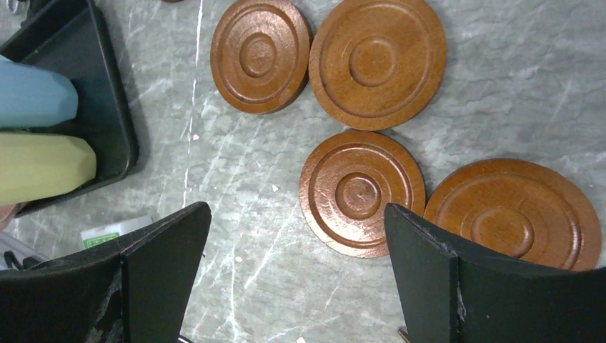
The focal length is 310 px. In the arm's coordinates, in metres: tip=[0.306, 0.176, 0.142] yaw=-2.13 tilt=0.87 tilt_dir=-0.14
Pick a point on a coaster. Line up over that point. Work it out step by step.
Coaster: at (360, 174)
Where the gripper would land: (368, 178)
Offset right in the image ≈ -0.007 m
Offset up in the image ≈ 0.004 m
Image right, in the arm's axes = (cos(yaw), sin(yaw)) = (cos(-2.13), sin(-2.13)) = (-0.531, -0.848)
Image up, in the arm's axes = (-sin(yaw), cos(yaw)) = (0.848, -0.531)
Move = offset right × image right + offset up × image up = -0.007 × (-0.531, -0.848) + 0.004 × (0.848, -0.531) = (0.007, 0.004) m
Target = tip + move = (0.306, 0.176) + (0.007, 0.004) = (0.313, 0.180) m
Length of the move = √(0.007² + 0.004²) = 0.008 m
Already lined up (within 0.02 m)? 0.008 < 0.02, so yes
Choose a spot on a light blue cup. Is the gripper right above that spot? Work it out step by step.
Light blue cup: at (38, 96)
Where the gripper would land: (368, 178)
Offset right in the image ≈ -0.390 m
Offset up in the image ≈ 0.086 m
Image right, in the arm's axes = (cos(yaw), sin(yaw)) = (cos(-2.13), sin(-2.13)) = (-0.531, -0.848)
Image up, in the arm's axes = (-sin(yaw), cos(yaw)) = (0.848, -0.531)
Move = offset right × image right + offset up × image up = -0.390 × (-0.531, -0.848) + 0.086 × (0.848, -0.531) = (0.280, 0.285) m
Target = tip + move = (0.306, 0.176) + (0.280, 0.285) = (0.586, 0.461) m
Length of the move = √(0.280² + 0.285²) = 0.400 m
Lined up (within 0.02 m)? 0.400 ≥ 0.02, so no
